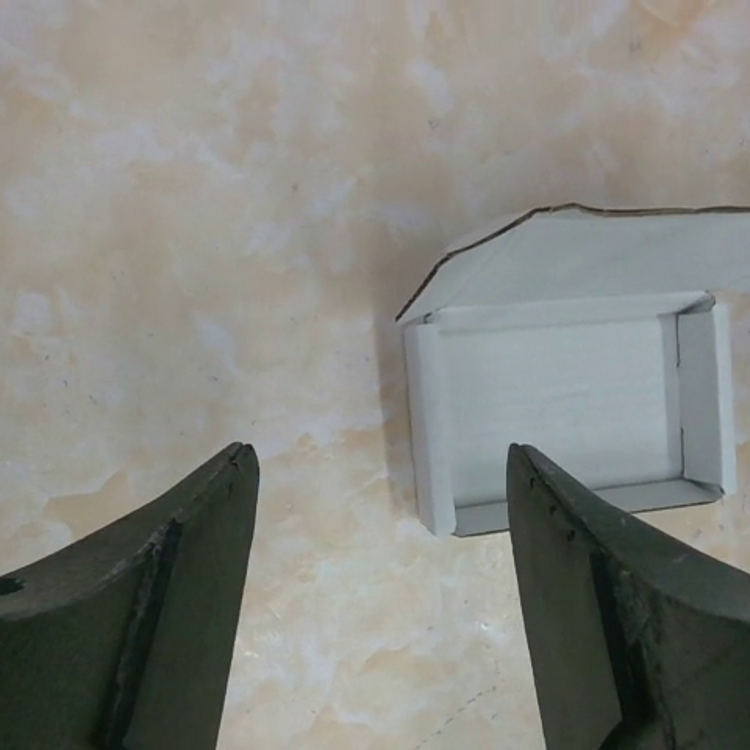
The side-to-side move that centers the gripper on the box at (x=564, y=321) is 79 mm to the right.
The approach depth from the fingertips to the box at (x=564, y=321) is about 122 mm.
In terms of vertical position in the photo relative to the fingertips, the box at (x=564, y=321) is further up.
